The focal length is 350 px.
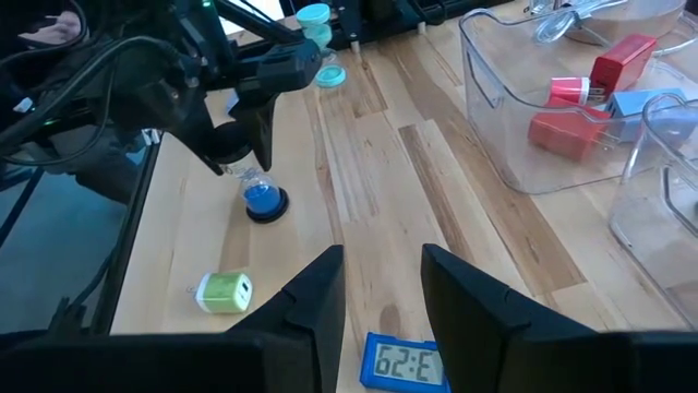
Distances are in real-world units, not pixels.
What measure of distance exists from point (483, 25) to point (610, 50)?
0.21 meters

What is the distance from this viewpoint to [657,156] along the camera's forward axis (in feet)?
0.70

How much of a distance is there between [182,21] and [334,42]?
36.1cm

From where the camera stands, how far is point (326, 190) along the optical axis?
377 millimetres

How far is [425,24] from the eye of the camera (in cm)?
55.8

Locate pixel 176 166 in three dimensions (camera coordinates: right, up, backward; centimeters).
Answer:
(-23.3, 3.9, -45.5)

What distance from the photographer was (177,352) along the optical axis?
0.04 m

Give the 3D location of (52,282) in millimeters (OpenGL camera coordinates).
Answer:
(-1254, -355, -1440)

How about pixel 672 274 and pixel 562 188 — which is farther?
pixel 562 188

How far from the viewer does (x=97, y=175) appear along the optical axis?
1.08m

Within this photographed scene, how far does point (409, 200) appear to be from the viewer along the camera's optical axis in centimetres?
34.7

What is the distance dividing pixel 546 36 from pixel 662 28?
0.13 meters

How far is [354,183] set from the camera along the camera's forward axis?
374 mm

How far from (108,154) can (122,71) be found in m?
1.07

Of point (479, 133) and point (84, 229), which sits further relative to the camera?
point (84, 229)

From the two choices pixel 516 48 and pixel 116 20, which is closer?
pixel 116 20

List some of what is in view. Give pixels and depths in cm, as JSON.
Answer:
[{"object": "blue digital clock", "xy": [404, 362], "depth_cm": 24.3}, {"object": "teal hourglass", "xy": [316, 22], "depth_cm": 44.2}]

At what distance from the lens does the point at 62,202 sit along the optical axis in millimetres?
1760
